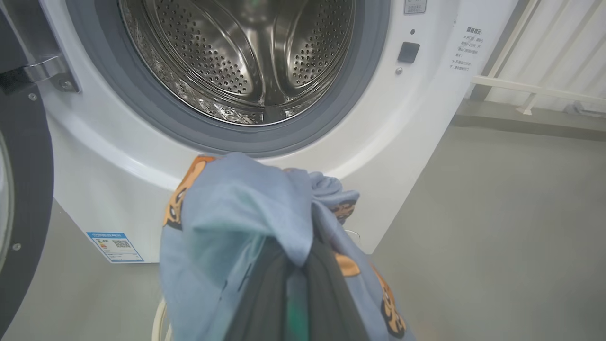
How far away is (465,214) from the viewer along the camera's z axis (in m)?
0.736

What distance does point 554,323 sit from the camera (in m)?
0.504

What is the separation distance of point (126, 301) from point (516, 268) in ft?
3.059

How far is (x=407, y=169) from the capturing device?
0.380m

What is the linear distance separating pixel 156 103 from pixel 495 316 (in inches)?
30.27

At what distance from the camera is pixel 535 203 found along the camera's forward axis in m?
0.820

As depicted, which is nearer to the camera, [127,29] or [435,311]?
[127,29]

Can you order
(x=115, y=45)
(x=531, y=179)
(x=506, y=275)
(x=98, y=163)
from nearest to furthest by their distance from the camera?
1. (x=115, y=45)
2. (x=98, y=163)
3. (x=506, y=275)
4. (x=531, y=179)

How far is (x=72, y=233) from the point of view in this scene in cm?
52.8

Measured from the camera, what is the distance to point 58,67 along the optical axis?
232mm

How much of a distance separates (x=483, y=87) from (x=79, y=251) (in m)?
1.954

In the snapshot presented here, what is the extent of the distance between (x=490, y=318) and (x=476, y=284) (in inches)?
3.13

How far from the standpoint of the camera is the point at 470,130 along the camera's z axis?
1.226m

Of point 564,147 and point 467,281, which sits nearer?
point 467,281

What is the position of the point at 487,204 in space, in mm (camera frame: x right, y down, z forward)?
(637, 72, 788)

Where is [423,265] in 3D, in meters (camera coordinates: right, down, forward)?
(0.302, 0.207, 0.583)

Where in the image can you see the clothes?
[236, 213]

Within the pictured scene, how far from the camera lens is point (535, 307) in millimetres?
530
